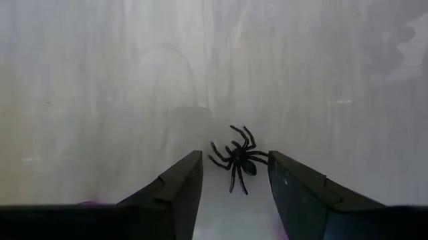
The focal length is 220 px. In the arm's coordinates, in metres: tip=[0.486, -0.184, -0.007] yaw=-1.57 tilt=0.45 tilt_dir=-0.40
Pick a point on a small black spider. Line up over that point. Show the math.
Small black spider: at (238, 159)
Going straight down, the gripper lands at: (235, 159)
Offset right in the picture ≈ -0.002 m
Offset up in the picture ≈ 0.001 m
Picture right, in the arm's axes = (cos(yaw), sin(yaw)) = (cos(-1.57), sin(-1.57)) = (0.001, -1.000)
Picture up, in the arm's axes = (-sin(yaw), cos(yaw)) = (1.000, 0.001)
Move = offset right * picture right + offset up * picture up = -0.002 * (0.001, -1.000) + 0.001 * (1.000, 0.001) = (0.001, 0.002) m
Goal = tip + move = (0.486, -0.184) + (0.001, 0.002) = (0.487, -0.182) m
Distance to move = sqrt(0.001^2 + 0.002^2) = 0.002 m
Already lined up (within 0.02 m)? 0.002 < 0.02, so yes
